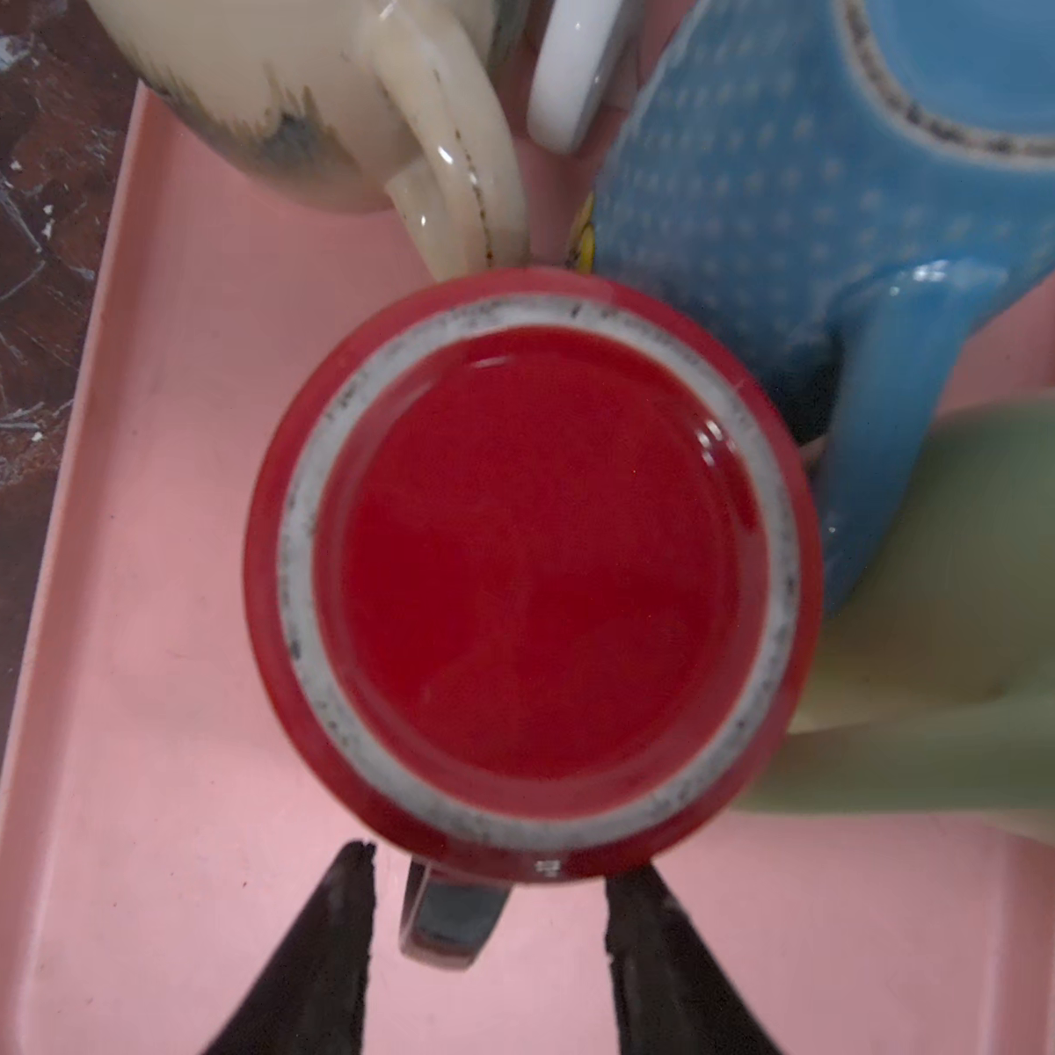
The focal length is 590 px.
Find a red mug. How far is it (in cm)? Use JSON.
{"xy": [535, 536], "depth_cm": 8.1}
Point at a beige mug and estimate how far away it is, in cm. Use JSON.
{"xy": [342, 97], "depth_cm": 11.8}
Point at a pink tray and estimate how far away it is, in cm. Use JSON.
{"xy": [882, 928], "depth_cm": 16.0}
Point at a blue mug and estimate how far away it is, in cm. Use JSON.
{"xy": [864, 163], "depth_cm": 7.2}
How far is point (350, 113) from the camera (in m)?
0.122
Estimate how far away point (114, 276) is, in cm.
15.7
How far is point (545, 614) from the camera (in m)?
0.081
